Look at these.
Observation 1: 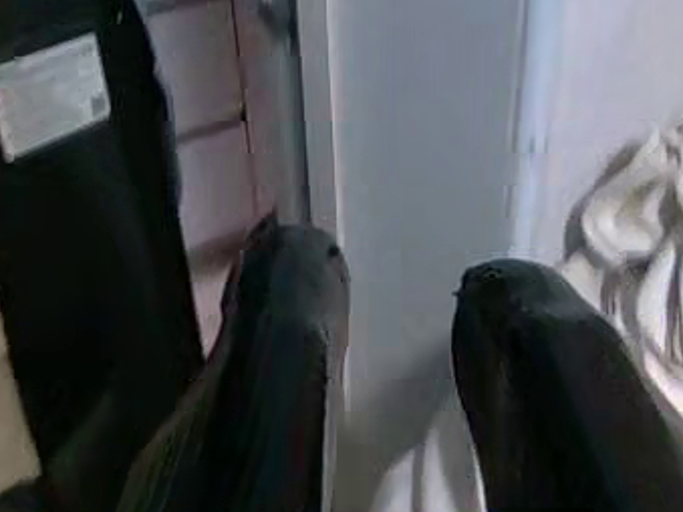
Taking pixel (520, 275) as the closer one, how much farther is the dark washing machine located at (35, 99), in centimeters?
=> 30.5 centimeters
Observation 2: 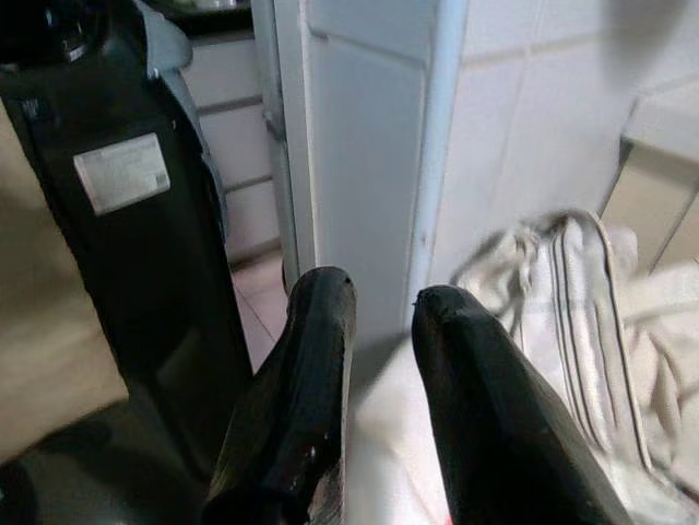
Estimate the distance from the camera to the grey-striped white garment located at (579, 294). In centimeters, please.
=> 26.2 centimeters
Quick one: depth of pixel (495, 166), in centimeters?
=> 27.2 centimeters
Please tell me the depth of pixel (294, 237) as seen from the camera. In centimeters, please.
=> 41.5 centimeters
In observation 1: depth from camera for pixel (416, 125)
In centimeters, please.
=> 39.0 centimeters
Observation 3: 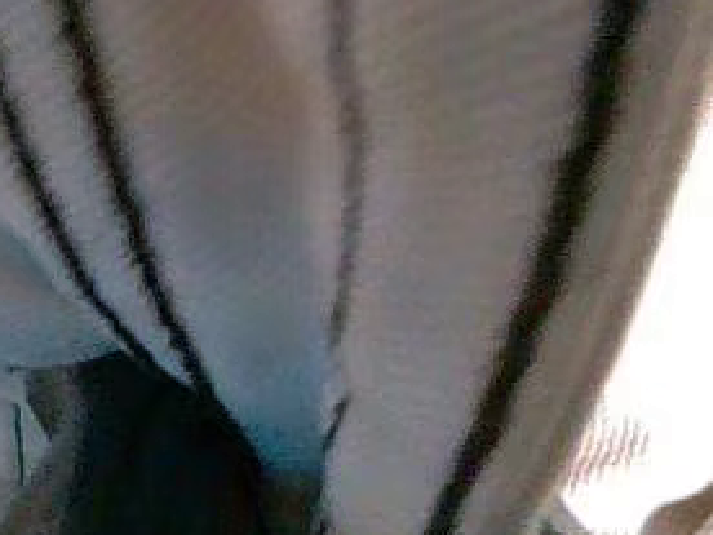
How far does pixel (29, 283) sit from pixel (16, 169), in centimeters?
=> 1.1 centimeters
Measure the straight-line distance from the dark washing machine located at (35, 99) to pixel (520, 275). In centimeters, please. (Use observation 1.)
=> 36.0 centimeters
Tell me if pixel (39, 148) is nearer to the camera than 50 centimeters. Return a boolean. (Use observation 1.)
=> true
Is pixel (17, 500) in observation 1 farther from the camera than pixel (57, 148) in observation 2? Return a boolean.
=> true
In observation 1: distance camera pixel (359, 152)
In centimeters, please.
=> 43.3 centimeters
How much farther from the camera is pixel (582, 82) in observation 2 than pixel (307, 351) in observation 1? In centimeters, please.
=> 20.7 centimeters
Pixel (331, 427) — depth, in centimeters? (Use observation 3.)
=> 6.3 centimeters
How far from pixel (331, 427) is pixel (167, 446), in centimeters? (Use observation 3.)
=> 1.0 centimeters
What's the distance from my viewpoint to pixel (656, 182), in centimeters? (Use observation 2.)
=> 34.1 centimeters
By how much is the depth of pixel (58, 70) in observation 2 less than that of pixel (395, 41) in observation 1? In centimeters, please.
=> 8.0 centimeters
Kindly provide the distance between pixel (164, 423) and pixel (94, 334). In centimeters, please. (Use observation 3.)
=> 0.9 centimeters
